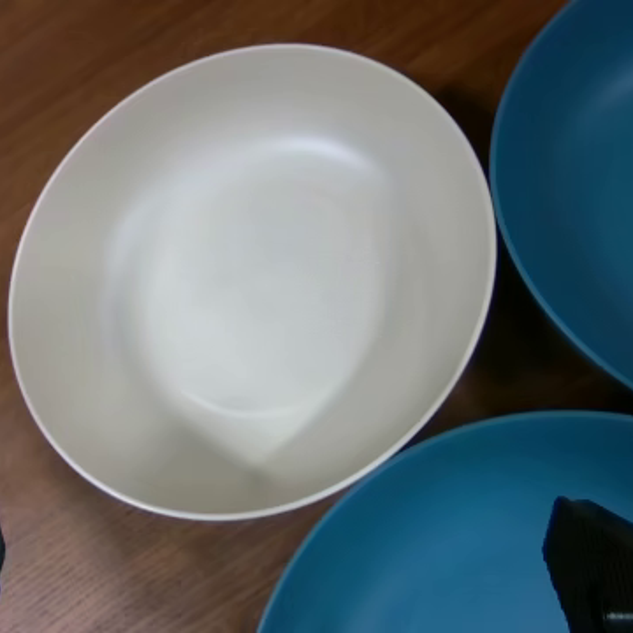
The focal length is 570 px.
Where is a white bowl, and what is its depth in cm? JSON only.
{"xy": [255, 257], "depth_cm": 27.7}
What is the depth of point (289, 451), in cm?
24.1
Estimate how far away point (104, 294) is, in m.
0.28
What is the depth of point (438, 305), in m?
0.23
